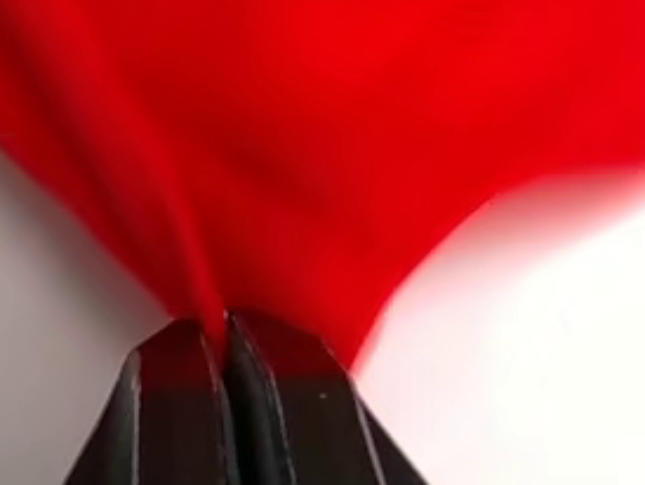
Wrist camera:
Depth estimate for the surface at (208,142), please. [inches] Leave out the unit.
4.3

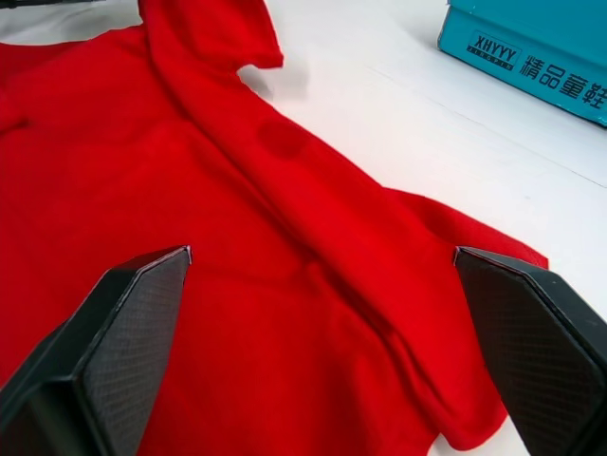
Depth estimate for the surface at (433,220), please. [inches] Leave out the unit.
8.9

